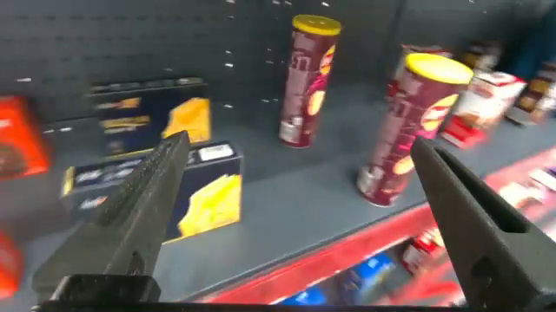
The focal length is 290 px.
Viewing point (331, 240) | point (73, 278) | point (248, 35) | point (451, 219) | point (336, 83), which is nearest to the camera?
point (73, 278)

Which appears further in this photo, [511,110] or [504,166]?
[511,110]

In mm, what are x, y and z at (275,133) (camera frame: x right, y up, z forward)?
(-4, 49, 544)

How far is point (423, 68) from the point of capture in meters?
0.313

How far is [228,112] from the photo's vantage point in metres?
0.538

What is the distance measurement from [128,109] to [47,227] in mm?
177

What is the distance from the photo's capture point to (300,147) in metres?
0.518

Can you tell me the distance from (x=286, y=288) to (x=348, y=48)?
0.475 metres

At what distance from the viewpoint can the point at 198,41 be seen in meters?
0.436

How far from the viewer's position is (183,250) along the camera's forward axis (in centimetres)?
32.3

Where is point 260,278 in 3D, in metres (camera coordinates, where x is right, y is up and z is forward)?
(-0.020, -0.133, 0.314)

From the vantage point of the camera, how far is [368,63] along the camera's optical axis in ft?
2.091

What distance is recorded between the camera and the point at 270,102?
572 millimetres

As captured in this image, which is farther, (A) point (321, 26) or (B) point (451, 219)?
(A) point (321, 26)

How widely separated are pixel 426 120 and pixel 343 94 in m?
0.336

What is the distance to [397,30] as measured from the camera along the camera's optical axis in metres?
0.621

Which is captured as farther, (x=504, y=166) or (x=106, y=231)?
(x=504, y=166)

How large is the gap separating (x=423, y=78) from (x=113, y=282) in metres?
0.339

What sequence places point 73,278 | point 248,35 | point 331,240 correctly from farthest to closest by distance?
point 248,35, point 331,240, point 73,278

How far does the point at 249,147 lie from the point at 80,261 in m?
0.435

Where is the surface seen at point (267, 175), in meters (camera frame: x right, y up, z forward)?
(-0.017, -0.026, 0.447)

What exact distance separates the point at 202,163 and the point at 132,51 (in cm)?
23.7

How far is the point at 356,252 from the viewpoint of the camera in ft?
1.278
